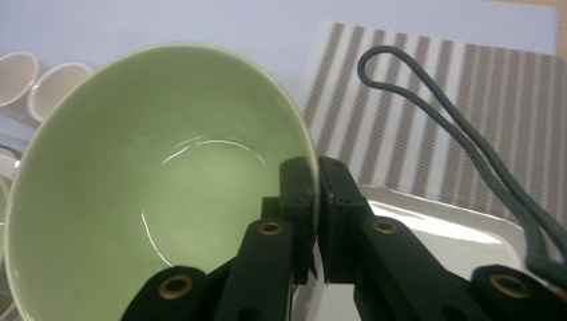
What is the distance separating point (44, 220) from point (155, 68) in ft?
0.263

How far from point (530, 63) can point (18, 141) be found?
54.6 cm

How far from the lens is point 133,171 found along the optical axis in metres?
0.169

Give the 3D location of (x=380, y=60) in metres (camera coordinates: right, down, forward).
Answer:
(0.100, -0.103, 0.298)

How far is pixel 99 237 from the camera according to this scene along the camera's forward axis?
15.1 centimetres

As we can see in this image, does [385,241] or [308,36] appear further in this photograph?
[308,36]

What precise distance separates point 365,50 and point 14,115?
1.161 feet

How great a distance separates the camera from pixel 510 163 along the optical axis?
0.801 ft

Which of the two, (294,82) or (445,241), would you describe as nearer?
(445,241)

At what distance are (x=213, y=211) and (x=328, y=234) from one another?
0.111 metres

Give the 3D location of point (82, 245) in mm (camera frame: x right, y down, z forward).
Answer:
(-96, 40, 138)

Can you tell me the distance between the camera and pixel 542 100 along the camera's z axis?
0.852 feet

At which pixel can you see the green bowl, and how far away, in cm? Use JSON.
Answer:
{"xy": [153, 186], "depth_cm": 17.4}

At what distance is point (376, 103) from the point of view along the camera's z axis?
0.282 meters

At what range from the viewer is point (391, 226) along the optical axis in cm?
7.0

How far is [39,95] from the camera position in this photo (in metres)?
0.262

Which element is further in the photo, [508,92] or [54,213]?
[508,92]

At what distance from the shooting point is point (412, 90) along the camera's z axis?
11.07 inches
